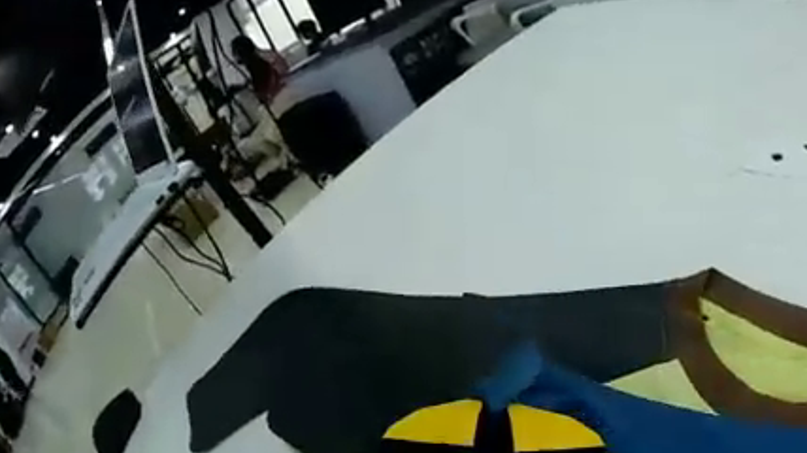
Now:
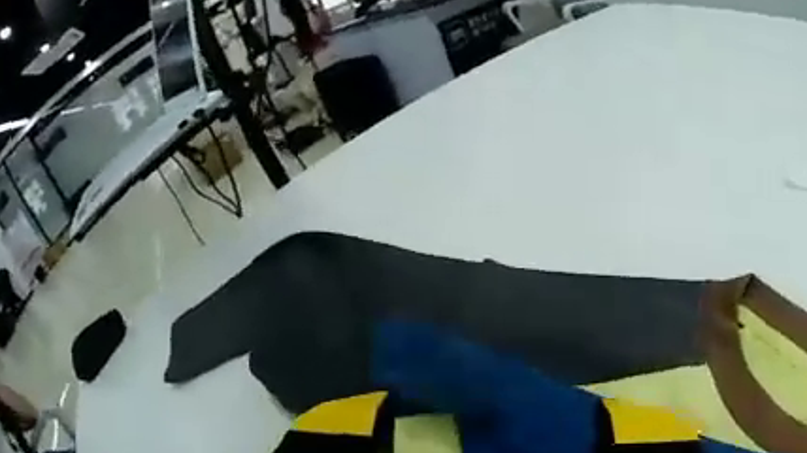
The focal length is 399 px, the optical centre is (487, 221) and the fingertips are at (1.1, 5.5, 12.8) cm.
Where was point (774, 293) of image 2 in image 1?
[732, 282]
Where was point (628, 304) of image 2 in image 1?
[600, 315]
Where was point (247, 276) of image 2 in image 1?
[248, 340]
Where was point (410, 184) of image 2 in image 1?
[386, 228]
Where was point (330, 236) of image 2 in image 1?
[321, 291]
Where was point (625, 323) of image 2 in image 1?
[599, 333]
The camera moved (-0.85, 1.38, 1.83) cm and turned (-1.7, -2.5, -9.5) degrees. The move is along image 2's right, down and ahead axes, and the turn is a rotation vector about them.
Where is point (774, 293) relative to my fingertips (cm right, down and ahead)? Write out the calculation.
Same point in image 1: (732, 282)
Lens distortion: too large to triangulate
Depth by eye ≈ 15.4 cm
Right of the camera ≈ 13.9 cm
Down from the camera ≈ 3.5 cm
Offset = (right, down, depth) - fingertips = (13.9, 3.5, 15.4) - (1.1, 5.5, 12.8) = (12.8, -2.0, 2.6) cm
Would the fingertips close on that exact spot? no
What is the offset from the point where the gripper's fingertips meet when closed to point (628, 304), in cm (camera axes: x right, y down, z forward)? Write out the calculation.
Same point in image 1: (600, 315)
Lens distortion: too large to triangulate
Depth by eye ≈ 18.5 cm
Right of the camera ≈ 7.0 cm
Down from the camera ≈ 4.1 cm
Offset = (right, down, depth) - fingertips = (7.0, 4.1, 18.5) - (1.1, 5.5, 12.8) = (5.9, -1.4, 5.7) cm
Would the fingertips close on that exact spot? no
